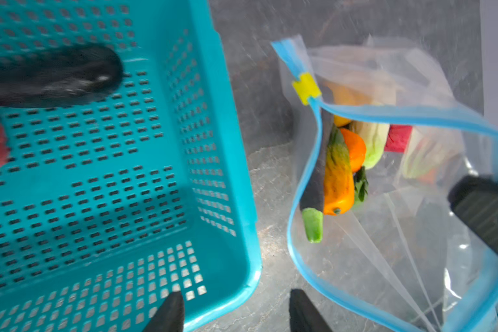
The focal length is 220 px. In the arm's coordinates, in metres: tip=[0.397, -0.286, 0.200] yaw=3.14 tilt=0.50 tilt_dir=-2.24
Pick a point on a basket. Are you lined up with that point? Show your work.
Basket: pixel (112, 217)
Going straight down, the gripper lands at: (181, 213)
Error right in the image ≈ -0.074 m
Error up in the image ≈ 0.001 m
Image right, in the arm's axes = (cos(yaw), sin(yaw)) = (cos(3.14), sin(3.14)) = (-1.000, 0.002)
Image up, in the arm's axes = (-sin(yaw), cos(yaw)) = (-0.002, -1.000)
Move = error right × image right + error up × image up = -0.074 × (-1.000, 0.002) + 0.001 × (-0.002, -1.000) = (0.074, -0.001) m
Target = tip + move = (0.397, -0.286) + (0.074, -0.001) = (0.471, -0.287) m
Length of the move = √(0.074² + (-0.001)²) = 0.074 m
Lined up (within 0.02 m)? 0.074 ≥ 0.02, so no
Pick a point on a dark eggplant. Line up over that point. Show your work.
Dark eggplant: pixel (69, 76)
Going straight down, the gripper lands at: (181, 213)
Error right in the image ≈ -0.096 m
Error up in the image ≈ 0.127 m
Image right, in the arm's axes = (cos(yaw), sin(yaw)) = (cos(3.14), sin(3.14)) = (-1.000, 0.002)
Image up, in the arm's axes = (-sin(yaw), cos(yaw)) = (-0.002, -1.000)
Move = error right × image right + error up × image up = -0.096 × (-1.000, 0.002) + 0.127 × (-0.002, -1.000) = (0.096, -0.127) m
Target = tip + move = (0.397, -0.286) + (0.096, -0.127) = (0.493, -0.413) m
Length of the move = √(0.096² + (-0.127)²) = 0.159 m
Already lined up (within 0.02 m)? 0.159 ≥ 0.02, so no
